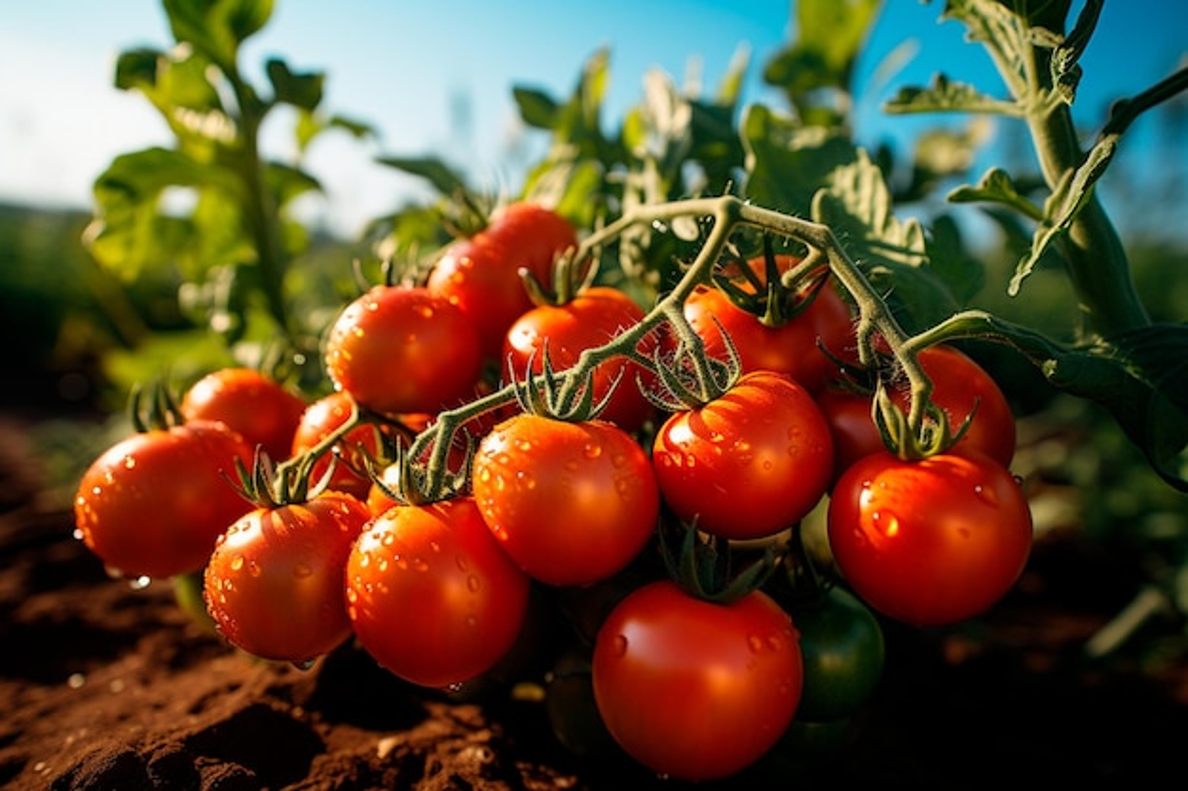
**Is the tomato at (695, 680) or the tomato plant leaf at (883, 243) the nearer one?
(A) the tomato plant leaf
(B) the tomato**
B

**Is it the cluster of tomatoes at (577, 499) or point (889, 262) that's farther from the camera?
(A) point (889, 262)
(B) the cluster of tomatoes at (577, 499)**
A

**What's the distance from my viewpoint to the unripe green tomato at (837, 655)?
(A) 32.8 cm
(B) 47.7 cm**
A

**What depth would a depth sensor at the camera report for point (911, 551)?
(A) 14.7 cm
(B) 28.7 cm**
B

